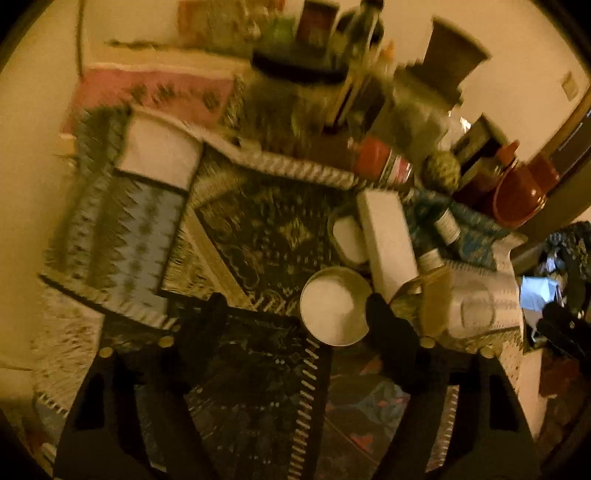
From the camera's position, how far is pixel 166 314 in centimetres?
16.9

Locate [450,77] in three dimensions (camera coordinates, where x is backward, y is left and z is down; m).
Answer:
(-0.170, -0.183, -0.191)

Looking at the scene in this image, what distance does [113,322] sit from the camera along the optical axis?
14.8 centimetres

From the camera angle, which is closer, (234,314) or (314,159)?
(234,314)

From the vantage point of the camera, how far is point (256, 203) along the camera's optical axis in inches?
9.27

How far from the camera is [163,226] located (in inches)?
7.63

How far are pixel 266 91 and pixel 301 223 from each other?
13.7cm

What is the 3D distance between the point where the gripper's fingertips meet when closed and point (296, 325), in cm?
7.6

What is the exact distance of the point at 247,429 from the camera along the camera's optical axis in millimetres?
139

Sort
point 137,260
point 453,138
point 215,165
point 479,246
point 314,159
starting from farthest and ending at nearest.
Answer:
point 453,138
point 479,246
point 314,159
point 215,165
point 137,260

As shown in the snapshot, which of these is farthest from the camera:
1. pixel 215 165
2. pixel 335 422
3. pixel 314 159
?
pixel 314 159

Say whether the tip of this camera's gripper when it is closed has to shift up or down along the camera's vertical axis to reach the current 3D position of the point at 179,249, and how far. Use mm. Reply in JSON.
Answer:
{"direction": "up", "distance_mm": 24}

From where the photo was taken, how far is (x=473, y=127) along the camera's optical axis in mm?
297

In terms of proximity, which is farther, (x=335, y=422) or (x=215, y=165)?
(x=215, y=165)

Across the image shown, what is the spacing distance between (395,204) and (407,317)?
131 mm

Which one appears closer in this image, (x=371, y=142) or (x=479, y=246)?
(x=371, y=142)

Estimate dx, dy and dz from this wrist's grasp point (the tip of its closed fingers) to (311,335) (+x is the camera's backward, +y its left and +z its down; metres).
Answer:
(-0.060, -0.014, 0.052)

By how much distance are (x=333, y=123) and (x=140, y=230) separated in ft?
0.94

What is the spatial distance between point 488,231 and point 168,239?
1.535ft

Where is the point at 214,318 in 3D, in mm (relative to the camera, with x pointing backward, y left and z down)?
(-91, 36, 35)

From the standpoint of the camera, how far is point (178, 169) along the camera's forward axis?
0.19m

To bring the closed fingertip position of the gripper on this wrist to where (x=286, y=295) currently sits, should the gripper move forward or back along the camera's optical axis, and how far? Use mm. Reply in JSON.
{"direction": "forward", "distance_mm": 73}

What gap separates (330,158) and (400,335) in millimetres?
215

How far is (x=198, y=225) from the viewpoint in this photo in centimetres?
21.0

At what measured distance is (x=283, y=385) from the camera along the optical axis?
165 millimetres

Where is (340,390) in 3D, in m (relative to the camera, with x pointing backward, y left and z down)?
(-0.171, -0.041, 0.139)

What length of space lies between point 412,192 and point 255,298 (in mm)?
221
